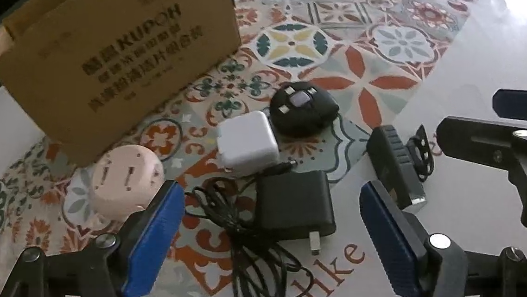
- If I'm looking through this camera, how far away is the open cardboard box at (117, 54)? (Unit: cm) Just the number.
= 21.6
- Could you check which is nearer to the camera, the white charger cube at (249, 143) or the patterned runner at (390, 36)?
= white charger cube
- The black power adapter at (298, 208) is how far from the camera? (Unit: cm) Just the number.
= 17.7
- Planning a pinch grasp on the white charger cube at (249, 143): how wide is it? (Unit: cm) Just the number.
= 4.6
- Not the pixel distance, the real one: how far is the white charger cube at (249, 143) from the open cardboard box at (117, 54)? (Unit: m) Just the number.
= 0.136
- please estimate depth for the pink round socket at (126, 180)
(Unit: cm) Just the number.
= 19.8
